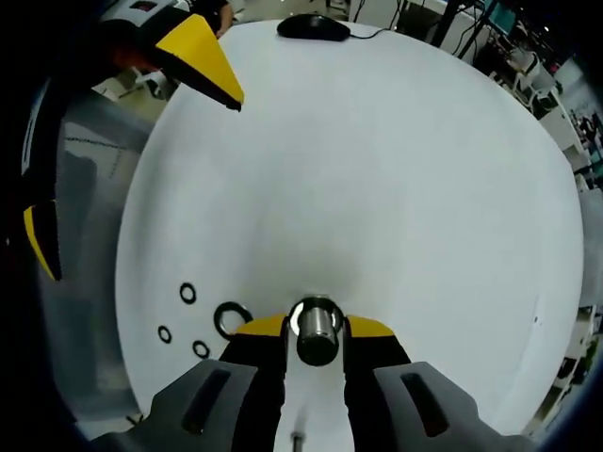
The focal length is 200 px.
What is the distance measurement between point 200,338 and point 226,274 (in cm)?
6.7

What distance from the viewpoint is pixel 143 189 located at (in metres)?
0.16

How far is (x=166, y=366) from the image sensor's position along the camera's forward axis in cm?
13.0

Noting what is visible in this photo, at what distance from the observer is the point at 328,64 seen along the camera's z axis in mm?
180

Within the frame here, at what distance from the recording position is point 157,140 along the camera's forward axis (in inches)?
6.65

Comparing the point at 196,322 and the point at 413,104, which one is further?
the point at 413,104

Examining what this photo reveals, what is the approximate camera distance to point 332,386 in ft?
0.42

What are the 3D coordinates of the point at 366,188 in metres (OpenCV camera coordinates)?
(0.046, -0.033, 0.154)

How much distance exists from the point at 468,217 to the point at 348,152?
0.13 meters

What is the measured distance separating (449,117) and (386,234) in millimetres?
178

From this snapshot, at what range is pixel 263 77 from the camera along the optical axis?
17.7 centimetres

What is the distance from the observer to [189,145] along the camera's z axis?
16.5 centimetres

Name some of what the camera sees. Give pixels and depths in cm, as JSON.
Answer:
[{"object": "large bolt", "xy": [317, 330], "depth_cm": 8.4}]

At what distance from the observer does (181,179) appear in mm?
159

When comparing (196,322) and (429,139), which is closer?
(196,322)

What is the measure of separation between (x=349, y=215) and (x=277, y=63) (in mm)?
210

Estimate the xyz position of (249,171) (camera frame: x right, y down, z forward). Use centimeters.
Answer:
(-5.0, -4.9, 15.8)
